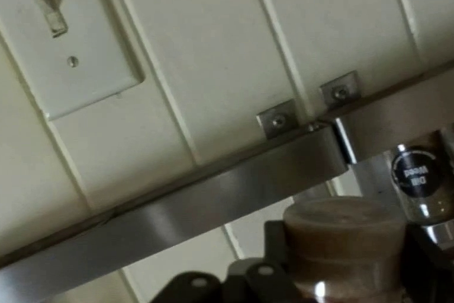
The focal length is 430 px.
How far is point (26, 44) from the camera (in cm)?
28.0
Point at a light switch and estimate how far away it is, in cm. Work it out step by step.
Location: (51, 18)
Endpoints: (13, 56), (107, 11)
Apparent size = √((107 − 13)² + (56 − 11)²) = 104 px
Actual size ≈ 6.8 cm
Distance from the camera = focal length × actual size ÷ apparent size = 430 × 6.8 ÷ 104 = 28.1 cm
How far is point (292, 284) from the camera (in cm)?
11.8
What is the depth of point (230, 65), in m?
0.289
